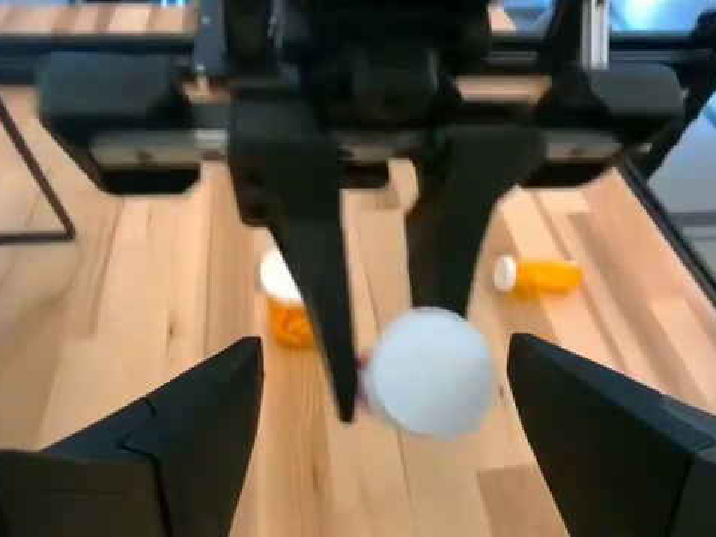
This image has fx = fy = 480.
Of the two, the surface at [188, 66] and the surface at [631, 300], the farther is the surface at [188, 66].
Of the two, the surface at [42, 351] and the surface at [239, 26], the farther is the surface at [239, 26].
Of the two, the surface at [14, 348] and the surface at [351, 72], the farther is the surface at [14, 348].
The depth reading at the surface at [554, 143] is sixteen centimetres.
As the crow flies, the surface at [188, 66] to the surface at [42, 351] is thirty-four centimetres.
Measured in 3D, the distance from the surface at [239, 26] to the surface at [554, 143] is forty-five centimetres.
